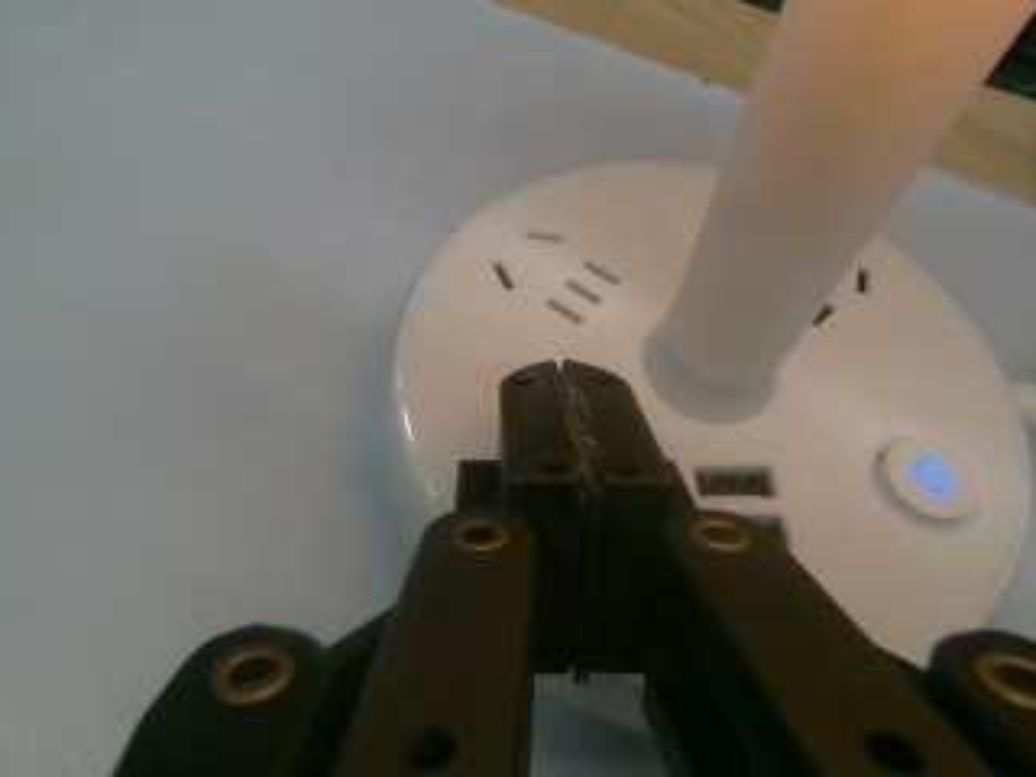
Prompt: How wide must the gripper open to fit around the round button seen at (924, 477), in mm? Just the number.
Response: 16

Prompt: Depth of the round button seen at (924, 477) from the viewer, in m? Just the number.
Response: 0.116

